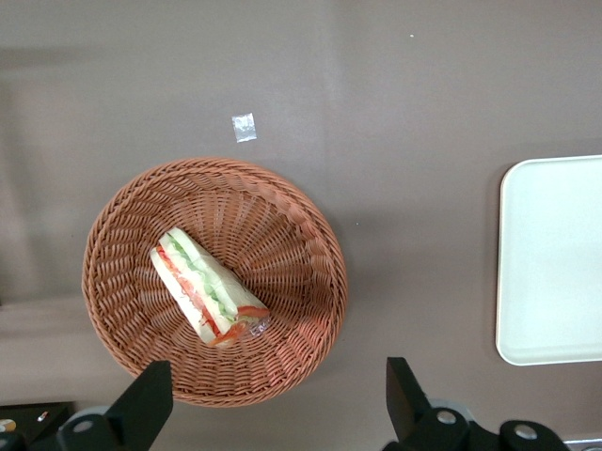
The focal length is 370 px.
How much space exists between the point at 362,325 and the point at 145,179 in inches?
12.39

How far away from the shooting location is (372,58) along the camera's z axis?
413mm

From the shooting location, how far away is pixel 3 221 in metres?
0.45

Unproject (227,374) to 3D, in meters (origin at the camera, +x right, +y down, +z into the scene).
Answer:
(-0.096, 0.180, 0.456)

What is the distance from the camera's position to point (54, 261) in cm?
45.8

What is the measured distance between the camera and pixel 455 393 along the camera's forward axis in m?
0.49

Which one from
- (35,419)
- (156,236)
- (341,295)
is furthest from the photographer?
(35,419)

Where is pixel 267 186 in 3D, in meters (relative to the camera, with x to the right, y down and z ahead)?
(-0.038, -0.047, 0.383)

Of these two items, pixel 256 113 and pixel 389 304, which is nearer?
pixel 256 113

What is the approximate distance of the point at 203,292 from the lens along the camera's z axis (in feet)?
1.17

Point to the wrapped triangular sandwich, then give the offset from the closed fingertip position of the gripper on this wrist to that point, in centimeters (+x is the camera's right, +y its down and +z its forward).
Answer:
[208,289], offset (-8.1, 0.5, 19.4)

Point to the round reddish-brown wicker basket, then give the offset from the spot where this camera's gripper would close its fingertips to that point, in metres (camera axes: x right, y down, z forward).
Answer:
[281, 225], offset (-0.014, -0.058, 0.272)

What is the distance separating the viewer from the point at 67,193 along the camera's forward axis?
44.2cm

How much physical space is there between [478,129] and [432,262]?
0.17 metres

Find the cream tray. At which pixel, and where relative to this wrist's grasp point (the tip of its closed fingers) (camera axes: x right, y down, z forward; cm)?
(555,263), offset (32.9, -1.1, 29.3)

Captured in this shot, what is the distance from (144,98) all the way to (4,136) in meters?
0.17

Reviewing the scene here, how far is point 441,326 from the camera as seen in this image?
47.5cm

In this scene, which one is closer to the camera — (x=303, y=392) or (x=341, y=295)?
(x=341, y=295)

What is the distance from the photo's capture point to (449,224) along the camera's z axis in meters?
0.45

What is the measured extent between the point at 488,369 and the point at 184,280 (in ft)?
1.34
